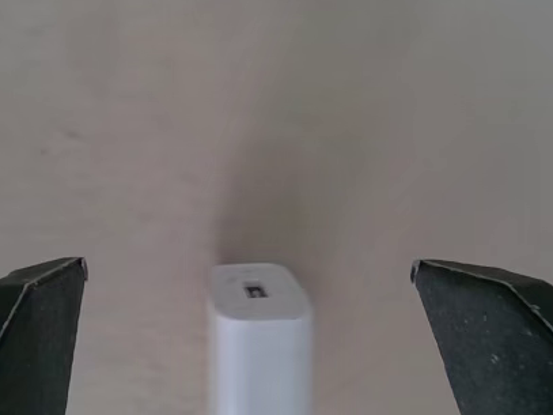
**Estimate the camera's range to point x=166, y=57. Reply in plain English.**
Approximately 0.140 metres.

**Camera distance of point x=218, y=120? Reply in plain English.**
I'd say 0.147 metres.

**How far does the camera sit from point x=302, y=331? Reply in plain English.**
Point x=302, y=331 sits about 0.129 metres away.

**In terms of distance to the camera, which is greater: point x=57, y=344 or point x=74, y=124? Reply in plain English.**
I think point x=74, y=124.

**How far away does point x=108, y=226 sit from the point where this was shot? Reply in plain English.**
Roughly 0.144 metres from the viewpoint.

**Looking at this photo, what's the depth of point x=67, y=203? Reply in plain English.**
About 0.139 metres from the camera.

